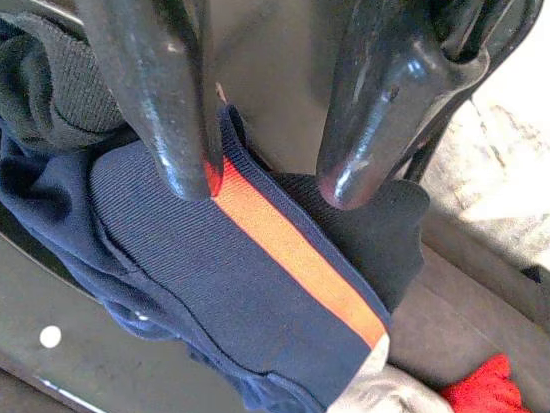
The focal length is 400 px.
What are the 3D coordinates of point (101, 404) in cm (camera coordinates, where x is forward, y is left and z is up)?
(34.7, 15.7, -17.9)

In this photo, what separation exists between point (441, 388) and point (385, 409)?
143 mm

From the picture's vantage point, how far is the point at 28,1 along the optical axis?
0.108 metres

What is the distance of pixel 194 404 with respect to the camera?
1.159ft

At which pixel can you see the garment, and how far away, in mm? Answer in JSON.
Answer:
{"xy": [243, 298], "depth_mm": 163}

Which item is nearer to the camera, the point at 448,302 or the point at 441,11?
the point at 441,11

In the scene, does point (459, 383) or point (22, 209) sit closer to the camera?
point (22, 209)

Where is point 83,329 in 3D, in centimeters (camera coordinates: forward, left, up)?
(35.0, 17.4, -11.1)

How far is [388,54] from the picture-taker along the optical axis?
0.064 metres

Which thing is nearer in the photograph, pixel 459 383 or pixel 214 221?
pixel 214 221

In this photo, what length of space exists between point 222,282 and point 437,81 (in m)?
0.117

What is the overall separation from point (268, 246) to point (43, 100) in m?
0.093

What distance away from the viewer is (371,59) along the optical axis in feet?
0.223

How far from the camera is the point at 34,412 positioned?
0.789 m

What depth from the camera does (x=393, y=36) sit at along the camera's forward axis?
0.205 feet

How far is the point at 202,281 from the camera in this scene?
15.6cm

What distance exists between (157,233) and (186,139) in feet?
0.270

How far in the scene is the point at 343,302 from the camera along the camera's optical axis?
173mm
